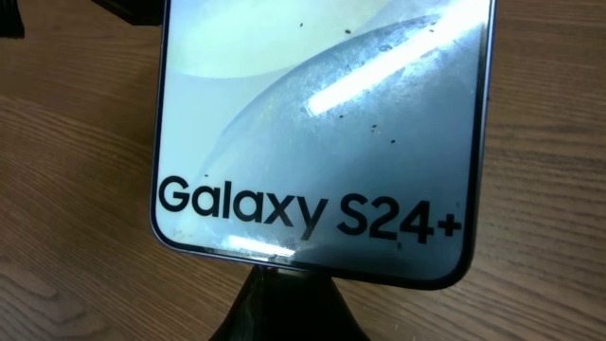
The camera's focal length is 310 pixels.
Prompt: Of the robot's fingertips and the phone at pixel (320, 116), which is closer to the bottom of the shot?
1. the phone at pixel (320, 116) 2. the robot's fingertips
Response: 2. the robot's fingertips

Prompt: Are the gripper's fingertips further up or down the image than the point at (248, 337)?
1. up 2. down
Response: 1. up

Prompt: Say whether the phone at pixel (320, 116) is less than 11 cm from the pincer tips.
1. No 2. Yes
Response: 2. Yes

